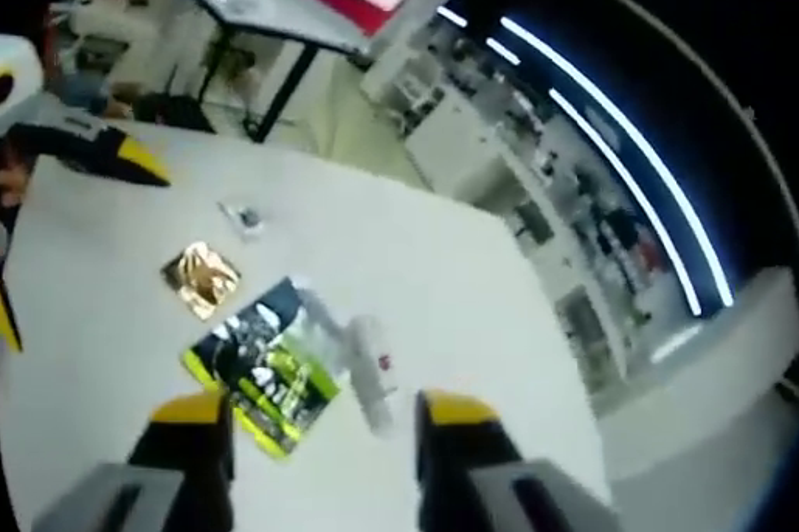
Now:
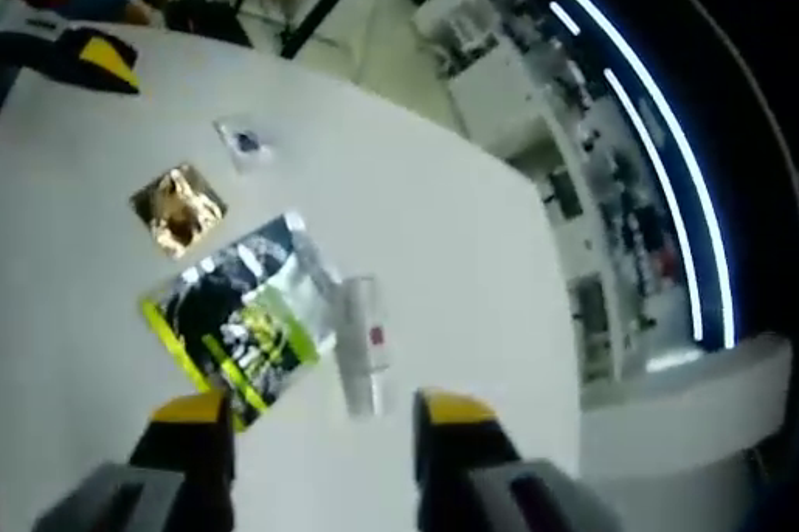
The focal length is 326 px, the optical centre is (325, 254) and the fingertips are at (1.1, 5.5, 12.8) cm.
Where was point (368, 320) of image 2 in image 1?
[375, 351]
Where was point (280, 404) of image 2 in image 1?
[312, 432]
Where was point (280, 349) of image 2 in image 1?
[303, 385]
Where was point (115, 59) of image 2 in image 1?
[149, 158]
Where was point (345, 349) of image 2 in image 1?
[359, 381]
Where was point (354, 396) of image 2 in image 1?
[374, 420]
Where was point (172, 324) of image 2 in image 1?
[213, 374]
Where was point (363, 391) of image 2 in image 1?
[380, 414]
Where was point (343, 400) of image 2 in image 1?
[365, 426]
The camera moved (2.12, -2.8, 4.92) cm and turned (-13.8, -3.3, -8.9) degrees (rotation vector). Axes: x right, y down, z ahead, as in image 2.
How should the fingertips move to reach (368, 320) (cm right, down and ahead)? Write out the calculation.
Match in image 1: (375, 351)
Lens distortion: too large to triangulate
Estimated depth ≈ 26.6 cm
Right of the camera = (x - centre x) · depth / focal length = (368 - 325) · 26.6 / 326 = 3.5 cm
Down from the camera = (y - centre y) · depth / focal length = (320 - 254) · 26.6 / 326 = 5.4 cm
From the fingertips = (right, down, depth) - fingertips = (3.5, 5.4, 26.6) - (1.1, 5.5, 12.8) = (2.4, -0.1, 13.8) cm
Between the fingers? no
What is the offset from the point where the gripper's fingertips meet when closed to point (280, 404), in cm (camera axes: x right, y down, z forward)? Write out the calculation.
Match in image 1: (312, 432)
Lens distortion: too large to triangulate
Estimated depth ≈ 23.3 cm
Right of the camera ≈ -3.5 cm
Down from the camera ≈ 11.7 cm
From the fingertips = (right, down, depth) - fingertips = (-3.5, 11.7, 23.3) - (1.1, 5.5, 12.8) = (-4.6, 6.2, 10.5) cm
Between the fingers? no
